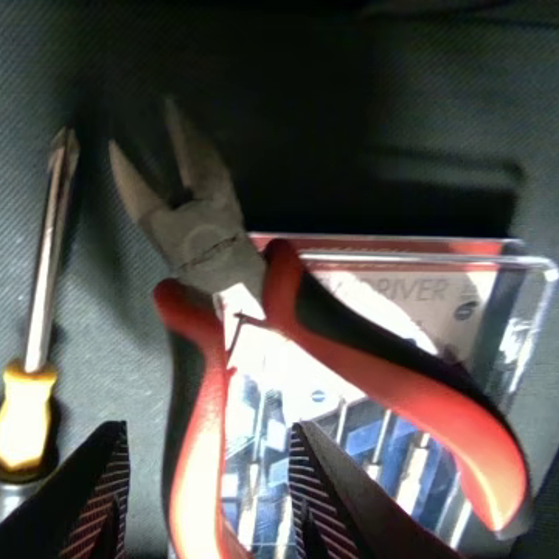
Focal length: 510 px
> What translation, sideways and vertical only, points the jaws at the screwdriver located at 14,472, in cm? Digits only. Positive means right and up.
(-4.3, -1.5)
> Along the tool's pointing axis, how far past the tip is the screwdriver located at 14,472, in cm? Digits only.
1.2
